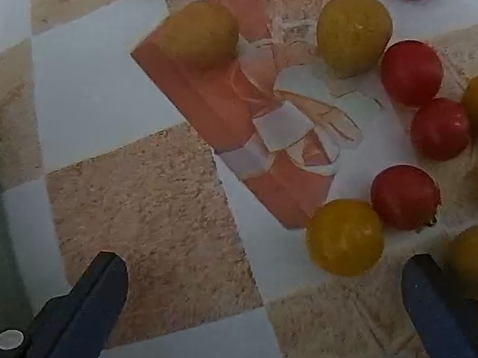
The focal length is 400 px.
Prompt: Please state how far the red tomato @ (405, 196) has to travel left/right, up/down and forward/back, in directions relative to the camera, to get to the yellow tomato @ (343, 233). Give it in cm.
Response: left 1.9 cm, down 1.0 cm, back 0.4 cm

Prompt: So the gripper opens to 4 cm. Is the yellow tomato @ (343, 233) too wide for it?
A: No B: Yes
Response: A

